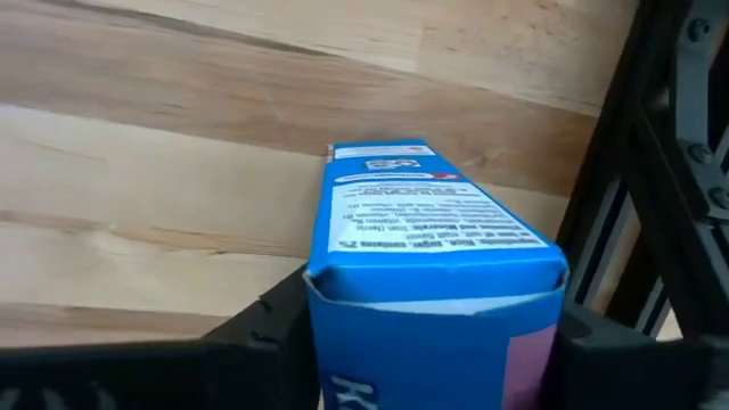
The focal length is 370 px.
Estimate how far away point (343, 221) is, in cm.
7.1
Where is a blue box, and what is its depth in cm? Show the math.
Position in the image: (434, 277)
Edge pixels: (305, 274), (565, 274)
Size in pixels = 565 - 305 = 260 px
Real size ≈ 4.1 cm
Distance = focal length * real size / size in pixels = 370 * 4.1 / 260 = 5.8 cm
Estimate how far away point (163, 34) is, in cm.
14.2
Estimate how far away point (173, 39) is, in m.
0.144
